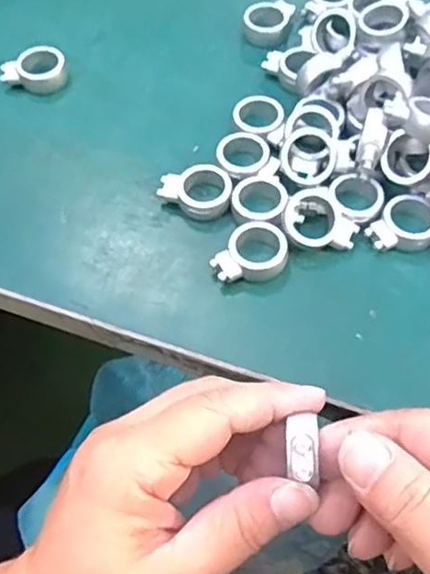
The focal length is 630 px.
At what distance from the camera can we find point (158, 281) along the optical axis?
0.28m

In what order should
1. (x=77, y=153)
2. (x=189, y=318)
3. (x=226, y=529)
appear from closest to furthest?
(x=226, y=529) < (x=189, y=318) < (x=77, y=153)

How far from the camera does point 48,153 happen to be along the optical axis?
1.059 feet

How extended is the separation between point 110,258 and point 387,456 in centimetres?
15.5

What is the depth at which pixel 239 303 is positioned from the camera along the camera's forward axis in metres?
0.27

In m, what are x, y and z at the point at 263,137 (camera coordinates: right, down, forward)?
(0.024, -0.072, 0.311)

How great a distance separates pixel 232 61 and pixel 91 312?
17.1 centimetres

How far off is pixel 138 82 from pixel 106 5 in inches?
2.66

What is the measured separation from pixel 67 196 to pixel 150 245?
0.164 feet

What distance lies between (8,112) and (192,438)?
22.4cm

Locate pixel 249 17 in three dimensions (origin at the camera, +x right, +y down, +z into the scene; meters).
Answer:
(0.020, -0.151, 0.363)

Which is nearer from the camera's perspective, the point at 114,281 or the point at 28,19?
the point at 114,281

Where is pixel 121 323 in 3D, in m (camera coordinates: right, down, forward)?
(-0.040, 0.016, 0.270)

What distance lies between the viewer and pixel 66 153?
1.058ft

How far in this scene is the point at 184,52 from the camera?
36.3 centimetres

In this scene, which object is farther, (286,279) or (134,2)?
(134,2)

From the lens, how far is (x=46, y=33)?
1.217 feet

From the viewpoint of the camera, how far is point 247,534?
0.643 feet

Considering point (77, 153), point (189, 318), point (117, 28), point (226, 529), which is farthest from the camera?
point (117, 28)

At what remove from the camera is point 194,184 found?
30.4cm

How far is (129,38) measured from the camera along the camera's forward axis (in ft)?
1.22

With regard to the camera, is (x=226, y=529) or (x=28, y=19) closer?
(x=226, y=529)

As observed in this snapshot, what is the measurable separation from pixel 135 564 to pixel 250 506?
40mm
